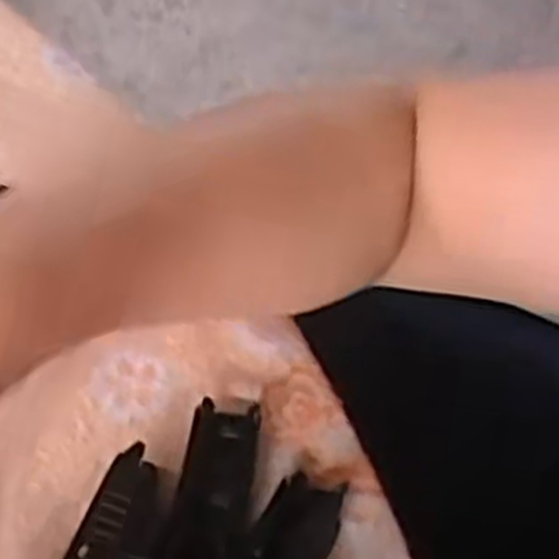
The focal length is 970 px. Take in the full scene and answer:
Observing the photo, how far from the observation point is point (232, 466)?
1.045 feet

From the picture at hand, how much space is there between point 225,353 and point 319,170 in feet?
0.238

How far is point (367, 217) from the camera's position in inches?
14.19

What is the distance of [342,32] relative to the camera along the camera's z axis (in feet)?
4.683

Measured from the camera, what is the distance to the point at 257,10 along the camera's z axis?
4.588 ft

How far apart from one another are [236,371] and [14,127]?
0.142 m

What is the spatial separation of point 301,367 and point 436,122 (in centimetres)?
10.0

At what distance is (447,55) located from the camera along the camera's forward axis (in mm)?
1473

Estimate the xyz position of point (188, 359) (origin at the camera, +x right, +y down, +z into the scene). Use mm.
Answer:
(-32, 29, 346)

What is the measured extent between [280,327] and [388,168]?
6.9 cm

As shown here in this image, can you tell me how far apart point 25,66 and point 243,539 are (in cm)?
22.7

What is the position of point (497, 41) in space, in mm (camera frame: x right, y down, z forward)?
(329, -355, 1486)

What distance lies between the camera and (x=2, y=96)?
0.406 metres

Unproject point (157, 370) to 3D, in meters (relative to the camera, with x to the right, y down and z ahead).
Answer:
(-0.043, 0.032, 0.344)

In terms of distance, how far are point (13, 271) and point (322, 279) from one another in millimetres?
129

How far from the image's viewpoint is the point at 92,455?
327 millimetres

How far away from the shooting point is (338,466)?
1.060 feet

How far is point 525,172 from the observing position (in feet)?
1.140
